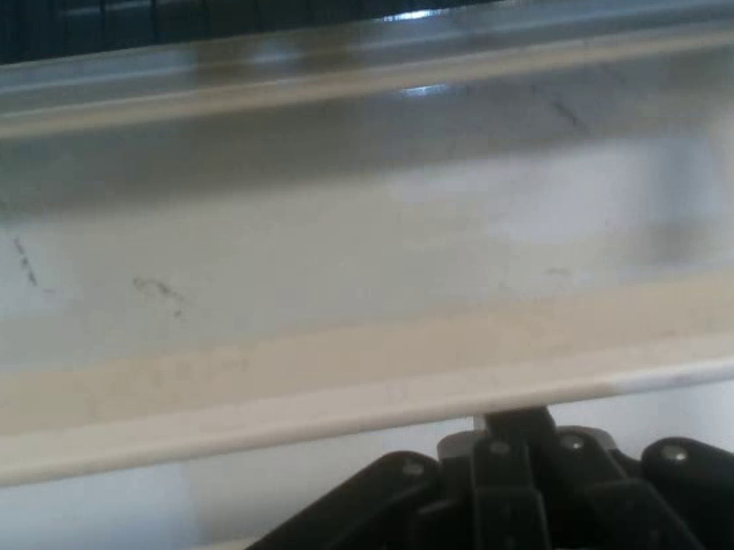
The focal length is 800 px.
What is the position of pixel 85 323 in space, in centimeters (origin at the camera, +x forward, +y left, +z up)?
(35.6, 12.4, -2.2)

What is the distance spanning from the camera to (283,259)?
1.197 feet

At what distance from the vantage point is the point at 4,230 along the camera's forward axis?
1.209ft

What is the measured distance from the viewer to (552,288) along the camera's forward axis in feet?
1.191

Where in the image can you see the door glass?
[333, 246]

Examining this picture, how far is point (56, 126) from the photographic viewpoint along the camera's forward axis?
0.377 metres

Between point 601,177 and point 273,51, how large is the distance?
16.4 cm

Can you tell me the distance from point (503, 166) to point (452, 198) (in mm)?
29

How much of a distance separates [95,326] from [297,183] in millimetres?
111

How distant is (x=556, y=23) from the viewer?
0.379 meters

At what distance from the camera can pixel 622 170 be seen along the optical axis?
37.9 cm

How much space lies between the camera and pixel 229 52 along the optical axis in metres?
0.374

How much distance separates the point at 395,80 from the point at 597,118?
9.7 centimetres

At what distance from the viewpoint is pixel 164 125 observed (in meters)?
0.381

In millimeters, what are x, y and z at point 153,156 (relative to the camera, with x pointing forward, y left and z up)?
(378, 100, 56)
